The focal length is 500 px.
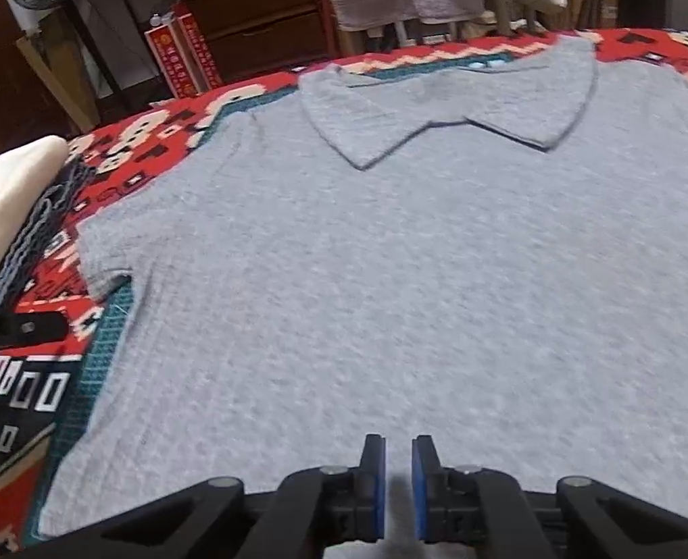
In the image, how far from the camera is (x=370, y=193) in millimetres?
316

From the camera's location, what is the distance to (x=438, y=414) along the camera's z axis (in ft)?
0.649

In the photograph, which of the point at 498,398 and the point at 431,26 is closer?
the point at 498,398

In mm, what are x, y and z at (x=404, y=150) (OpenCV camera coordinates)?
(41, -90, 340)

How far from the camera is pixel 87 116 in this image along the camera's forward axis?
2.283m

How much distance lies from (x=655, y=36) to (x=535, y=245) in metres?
0.358

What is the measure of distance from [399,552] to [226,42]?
1896mm

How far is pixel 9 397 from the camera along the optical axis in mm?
297

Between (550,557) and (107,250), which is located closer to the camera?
(550,557)

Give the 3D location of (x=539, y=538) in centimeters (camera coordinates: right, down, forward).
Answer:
(2.8, 3.8, 6.2)

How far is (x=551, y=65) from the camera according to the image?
364mm

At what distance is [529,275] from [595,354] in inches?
2.17

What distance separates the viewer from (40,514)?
0.723ft

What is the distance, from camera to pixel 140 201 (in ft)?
1.326

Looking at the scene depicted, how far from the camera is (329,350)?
0.238 meters

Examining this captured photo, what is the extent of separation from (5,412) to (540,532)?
13.99 inches

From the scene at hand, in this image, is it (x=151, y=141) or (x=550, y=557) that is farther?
(x=151, y=141)

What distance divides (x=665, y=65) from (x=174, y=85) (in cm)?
203.7

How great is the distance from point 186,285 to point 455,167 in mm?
186

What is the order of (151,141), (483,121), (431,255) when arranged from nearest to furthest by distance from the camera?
(431,255) → (483,121) → (151,141)

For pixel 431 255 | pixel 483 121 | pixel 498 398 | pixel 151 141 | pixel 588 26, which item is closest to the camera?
pixel 498 398

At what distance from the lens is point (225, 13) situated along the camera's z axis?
1.619m

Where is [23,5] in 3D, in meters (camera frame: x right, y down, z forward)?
(-1.533, -1.315, 1.737)
